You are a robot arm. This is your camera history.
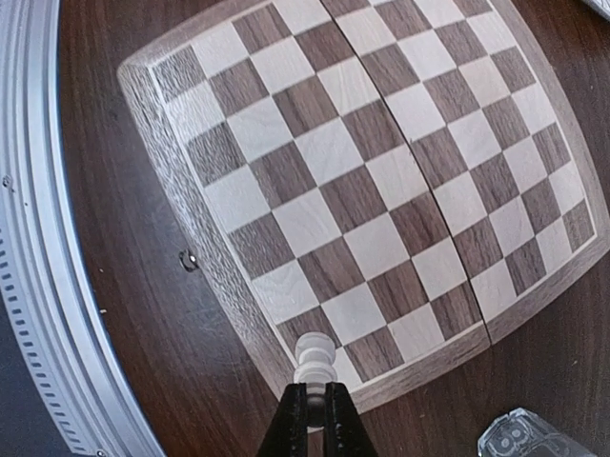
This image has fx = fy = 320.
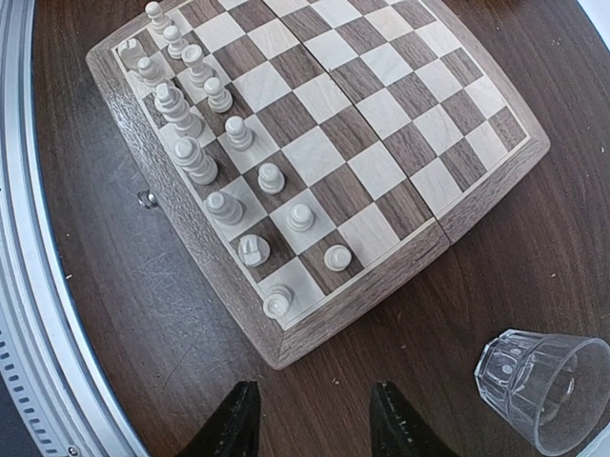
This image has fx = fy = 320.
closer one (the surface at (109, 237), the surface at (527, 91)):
the surface at (109, 237)
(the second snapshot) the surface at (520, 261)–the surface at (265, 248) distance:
8.3 inches
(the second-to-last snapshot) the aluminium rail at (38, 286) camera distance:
8.3 inches
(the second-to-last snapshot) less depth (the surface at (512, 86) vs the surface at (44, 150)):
the surface at (512, 86)
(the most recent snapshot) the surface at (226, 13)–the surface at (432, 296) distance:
10.5 inches
